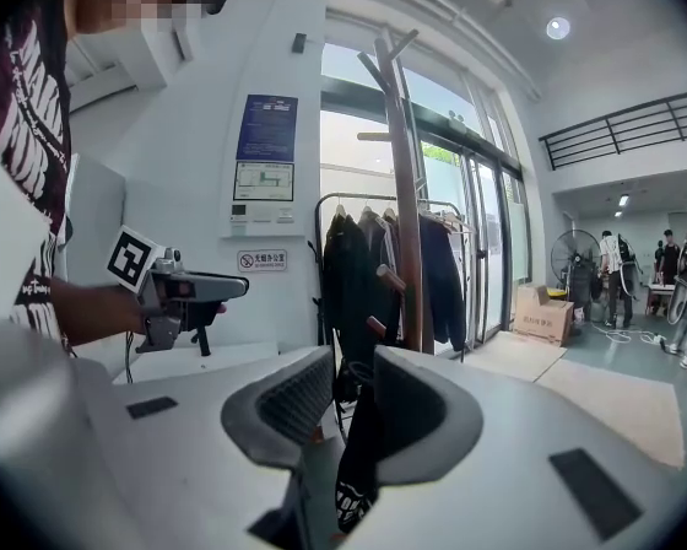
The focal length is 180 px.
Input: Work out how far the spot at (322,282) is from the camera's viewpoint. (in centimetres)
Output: around 90.4 centimetres
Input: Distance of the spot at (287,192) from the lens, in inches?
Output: around 33.8 inches
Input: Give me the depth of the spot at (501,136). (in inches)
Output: around 81.3 inches
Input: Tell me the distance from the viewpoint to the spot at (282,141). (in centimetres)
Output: around 81.8 centimetres
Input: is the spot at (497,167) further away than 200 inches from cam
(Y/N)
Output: N
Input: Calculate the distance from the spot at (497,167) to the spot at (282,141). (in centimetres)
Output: around 283.2 centimetres
